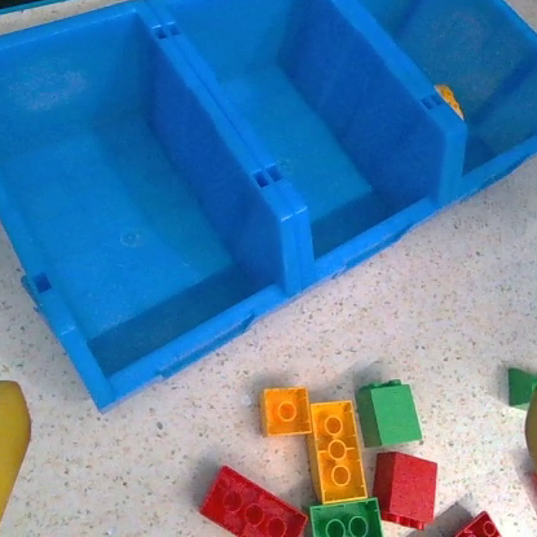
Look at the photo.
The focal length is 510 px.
Q: For someone standing in front of the camera and facing it, is the small red plastic brick seen at (404, 478) to their right or left?
a. left b. right
A: a
Q: To approach the small red plastic brick seen at (404, 478), should a gripper at the image's centre head left or right in the picture?
a. right b. left
A: a
